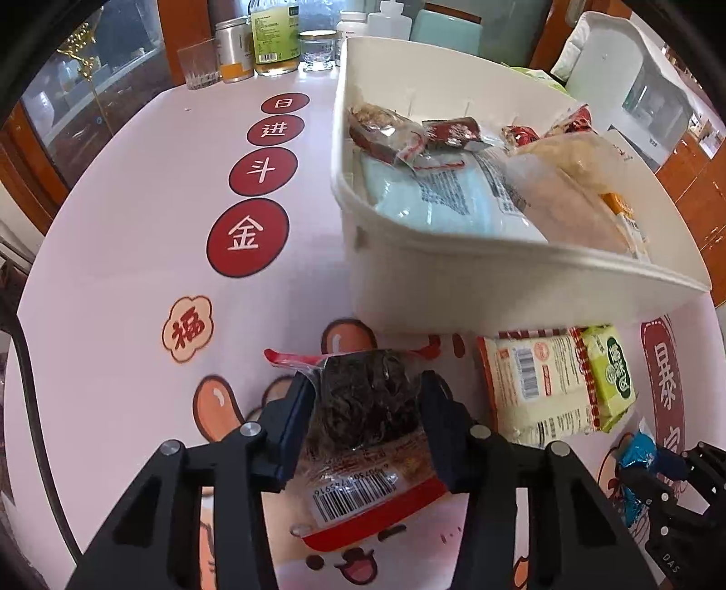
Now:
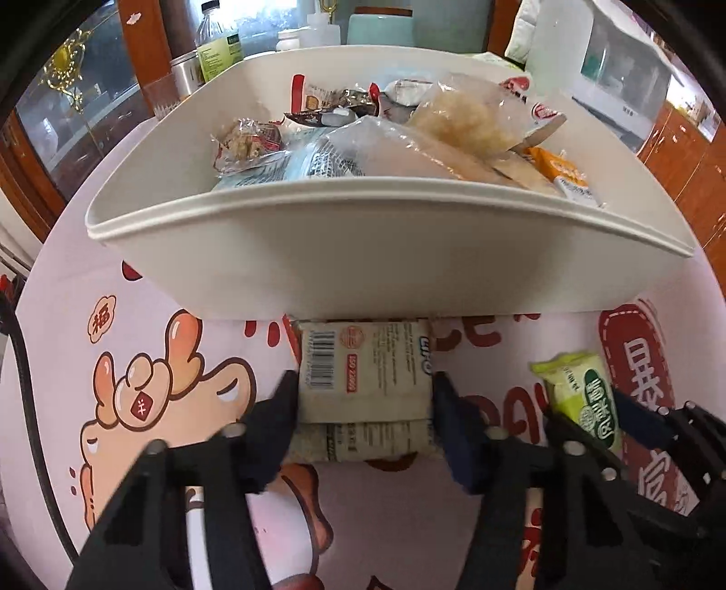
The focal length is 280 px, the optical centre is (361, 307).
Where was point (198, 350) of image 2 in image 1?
hidden
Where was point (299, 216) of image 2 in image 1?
[596, 274]
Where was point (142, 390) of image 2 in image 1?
hidden
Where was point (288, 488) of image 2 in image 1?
hidden
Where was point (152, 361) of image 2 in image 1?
hidden
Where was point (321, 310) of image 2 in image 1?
[514, 325]
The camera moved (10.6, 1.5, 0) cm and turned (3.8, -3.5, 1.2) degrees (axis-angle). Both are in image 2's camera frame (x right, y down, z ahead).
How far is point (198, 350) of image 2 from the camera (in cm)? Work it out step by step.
In image 1: hidden, so can't triangulate
Estimated depth: about 13.3 cm
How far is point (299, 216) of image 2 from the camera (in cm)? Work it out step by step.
In image 1: (596, 274)
Lens distortion: too large to triangulate
Estimated depth: about 6.9 cm
